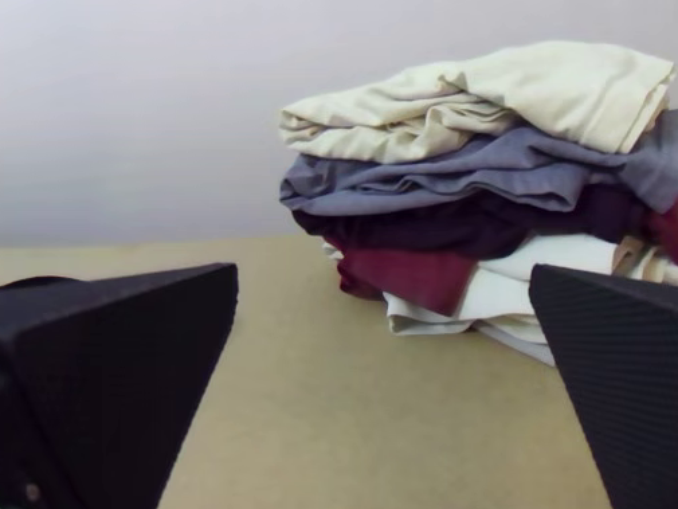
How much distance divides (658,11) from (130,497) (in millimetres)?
780

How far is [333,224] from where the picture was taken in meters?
0.381

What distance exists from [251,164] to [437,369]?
0.430m

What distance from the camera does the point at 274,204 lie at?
0.656m

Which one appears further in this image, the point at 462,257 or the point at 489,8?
the point at 489,8

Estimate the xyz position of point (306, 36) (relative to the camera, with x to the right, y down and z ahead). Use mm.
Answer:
(-47, -281, 555)

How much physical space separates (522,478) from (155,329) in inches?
8.18

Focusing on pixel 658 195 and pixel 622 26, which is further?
pixel 622 26

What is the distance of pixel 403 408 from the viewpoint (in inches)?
10.86

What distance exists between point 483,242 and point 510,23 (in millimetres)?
402

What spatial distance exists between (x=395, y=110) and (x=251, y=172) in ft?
1.202

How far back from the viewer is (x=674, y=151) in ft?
0.717

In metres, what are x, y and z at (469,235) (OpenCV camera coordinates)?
(0.087, -0.011, 0.301)

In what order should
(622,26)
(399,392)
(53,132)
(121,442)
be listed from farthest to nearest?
1. (53,132)
2. (622,26)
3. (399,392)
4. (121,442)

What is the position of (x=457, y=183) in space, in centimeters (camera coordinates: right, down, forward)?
(7.6, -4.5, 28.6)

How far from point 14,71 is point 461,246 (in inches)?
29.38

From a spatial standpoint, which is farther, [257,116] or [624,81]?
[257,116]

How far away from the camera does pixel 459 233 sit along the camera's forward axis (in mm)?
304

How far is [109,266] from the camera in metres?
0.550

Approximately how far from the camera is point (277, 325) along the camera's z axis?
390 mm

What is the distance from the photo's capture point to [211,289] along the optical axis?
94mm

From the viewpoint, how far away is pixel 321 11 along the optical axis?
540mm

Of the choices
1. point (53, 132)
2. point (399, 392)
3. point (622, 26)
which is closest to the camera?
point (399, 392)
